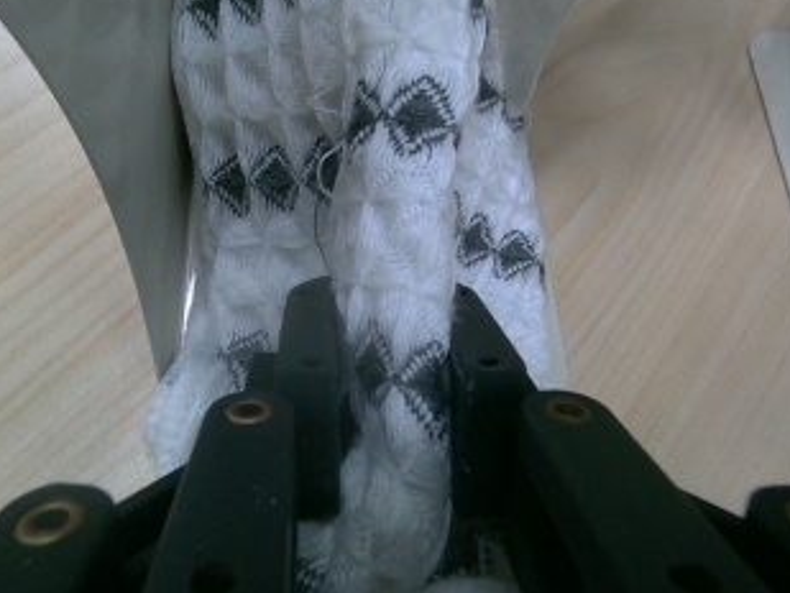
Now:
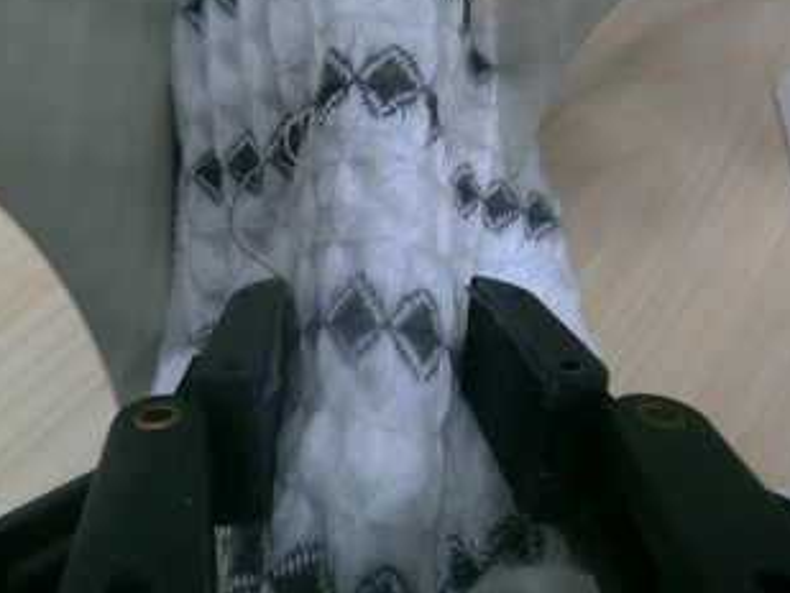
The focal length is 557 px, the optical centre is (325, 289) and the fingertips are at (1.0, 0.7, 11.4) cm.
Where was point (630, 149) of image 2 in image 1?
[618, 103]
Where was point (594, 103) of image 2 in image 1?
[585, 60]
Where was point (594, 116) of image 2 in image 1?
[585, 72]
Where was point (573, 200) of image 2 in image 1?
[566, 149]
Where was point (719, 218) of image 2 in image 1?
[701, 164]
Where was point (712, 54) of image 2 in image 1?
[691, 16]
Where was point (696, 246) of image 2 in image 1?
[681, 189]
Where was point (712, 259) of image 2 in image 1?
[695, 201]
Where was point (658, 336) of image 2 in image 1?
[648, 270]
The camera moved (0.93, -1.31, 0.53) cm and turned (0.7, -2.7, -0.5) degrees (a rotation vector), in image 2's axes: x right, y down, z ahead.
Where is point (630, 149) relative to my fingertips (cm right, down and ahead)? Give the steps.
Same point in image 1: (618, 103)
Lens distortion: small
With the camera's turn undone = (618, 103) rotated by (-0.7, 2.7, 0.5) degrees = (653, 108)
Shift in y = 108 - 149 = -41 px
Pixels from centre = 108 - 289 = -181 px
Depth = (focal length * move down - pixels from centre * move ahead) / shift = (557 * (-1.31) - (-181) * 0.53) / (-41) = (-729.67 - (-95.93)) / (-41) = -633.74 / (-41) = 15.5 cm
Right of the camera = (x - centre x) * depth / focal length = (630 - 325) * 15.5 / 557 = 8.5 cm
Down from the camera = (y - centre y) * depth / focal length = (149 - 289) * 15.5 / 557 = -3.9 cm
From the fingertips = (right, down, depth) - fingertips = (8.5, -3.9, 15.5) - (1.0, 0.7, 11.4) = (7.5, -4.6, 4.1) cm
Between the fingers? no
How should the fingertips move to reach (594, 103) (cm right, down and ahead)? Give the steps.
Same point in image 1: (585, 60)
Lens distortion: small
With the camera's turn undone = (585, 60) rotated by (-0.7, 2.7, 0.5) degrees = (618, 65)
Shift in y = 65 - 103 = -38 px
Pixels from centre = 65 - 289 = -224 px
Depth = (focal length * move down - pixels from centre * move ahead) / shift = (557 * (-1.31) - (-224) * 0.53) / (-38) = (-729.67 - (-118.72)) / (-38) = -610.95 / (-38) = 16.1 cm
Right of the camera = (x - centre x) * depth / focal length = (594 - 325) * 16.1 / 557 = 7.8 cm
Down from the camera = (y - centre y) * depth / focal length = (103 - 289) * 16.1 / 557 = -5.4 cm
From the fingertips = (right, down, depth) - fingertips = (7.8, -5.4, 16.1) - (1.0, 0.7, 11.4) = (6.8, -6.1, 4.7) cm
Between the fingers? no
